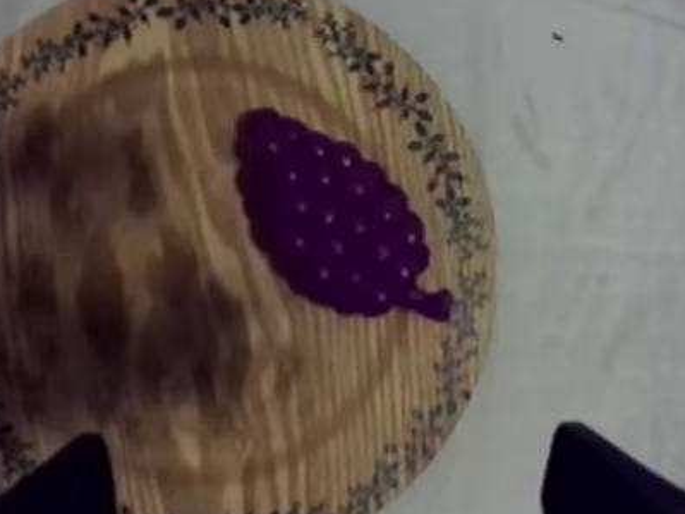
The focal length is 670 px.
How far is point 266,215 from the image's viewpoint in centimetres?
35.7

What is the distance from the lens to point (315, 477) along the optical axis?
1.211ft

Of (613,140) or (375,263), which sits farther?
(613,140)

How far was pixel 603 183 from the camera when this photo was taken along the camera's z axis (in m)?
0.425

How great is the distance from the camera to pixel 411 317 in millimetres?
380

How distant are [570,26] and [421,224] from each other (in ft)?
0.626

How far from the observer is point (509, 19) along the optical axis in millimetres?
414

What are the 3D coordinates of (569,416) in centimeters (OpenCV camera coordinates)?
(15.0, 10.5, 41.4)

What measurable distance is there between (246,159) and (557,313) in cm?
21.7

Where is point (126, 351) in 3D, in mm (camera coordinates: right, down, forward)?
(-117, 51, 344)

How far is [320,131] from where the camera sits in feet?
1.238

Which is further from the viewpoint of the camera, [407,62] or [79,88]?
[407,62]

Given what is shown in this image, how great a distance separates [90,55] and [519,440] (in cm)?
34.7

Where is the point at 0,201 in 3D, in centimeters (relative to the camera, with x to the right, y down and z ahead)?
(-18.5, -3.0, 32.6)

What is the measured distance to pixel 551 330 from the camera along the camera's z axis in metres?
0.411

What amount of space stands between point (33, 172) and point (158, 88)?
84 mm

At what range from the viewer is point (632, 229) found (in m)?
0.431

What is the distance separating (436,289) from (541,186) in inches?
3.97

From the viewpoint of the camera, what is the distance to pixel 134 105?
1.148 feet

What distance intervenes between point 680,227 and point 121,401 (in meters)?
0.396
